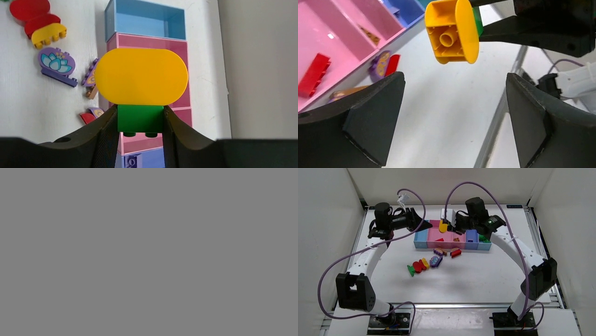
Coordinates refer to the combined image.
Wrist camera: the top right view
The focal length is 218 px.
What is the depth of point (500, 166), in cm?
53.0
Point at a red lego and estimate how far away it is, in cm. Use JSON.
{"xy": [312, 74], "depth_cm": 32.1}
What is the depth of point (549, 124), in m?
0.074
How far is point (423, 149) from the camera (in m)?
0.424
